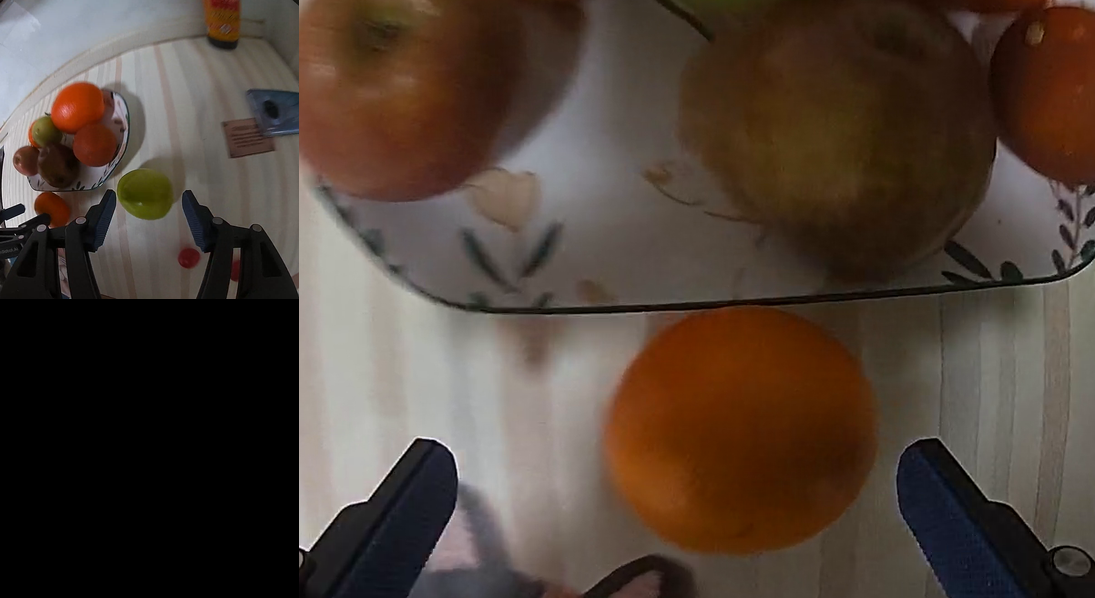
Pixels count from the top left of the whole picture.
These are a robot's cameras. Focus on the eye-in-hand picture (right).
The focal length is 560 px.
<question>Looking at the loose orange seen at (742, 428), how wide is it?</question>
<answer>~0.062 m</answer>
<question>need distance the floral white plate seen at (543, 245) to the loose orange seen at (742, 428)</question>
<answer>~0.075 m</answer>
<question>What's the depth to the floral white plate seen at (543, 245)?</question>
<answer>~0.148 m</answer>
